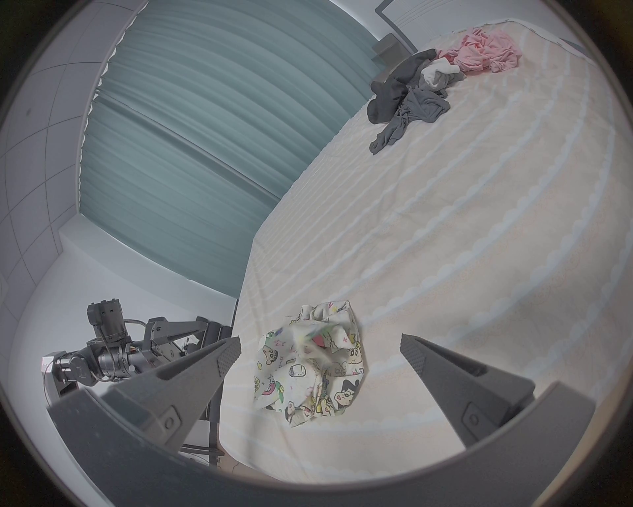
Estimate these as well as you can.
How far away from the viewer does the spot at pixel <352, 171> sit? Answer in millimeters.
550 mm
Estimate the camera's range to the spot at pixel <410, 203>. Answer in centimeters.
29.1 cm
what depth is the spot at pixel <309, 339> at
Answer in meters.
0.252 m
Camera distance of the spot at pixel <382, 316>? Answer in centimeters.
23.9 cm
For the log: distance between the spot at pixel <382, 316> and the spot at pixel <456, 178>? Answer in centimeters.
26.2 cm
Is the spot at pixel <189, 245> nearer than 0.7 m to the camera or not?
no
